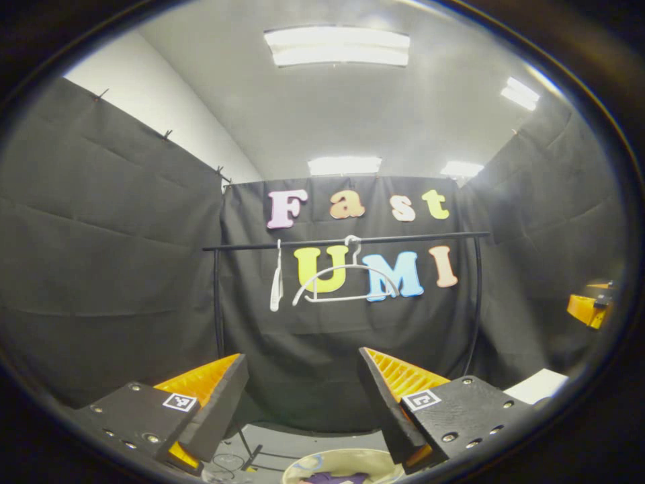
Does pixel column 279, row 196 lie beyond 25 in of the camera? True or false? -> true
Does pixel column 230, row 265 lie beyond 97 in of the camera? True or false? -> false
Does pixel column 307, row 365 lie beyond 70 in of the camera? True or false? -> false
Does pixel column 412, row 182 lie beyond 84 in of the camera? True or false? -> false
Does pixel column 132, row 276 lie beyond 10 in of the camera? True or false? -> true
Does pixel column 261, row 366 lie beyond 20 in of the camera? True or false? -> true
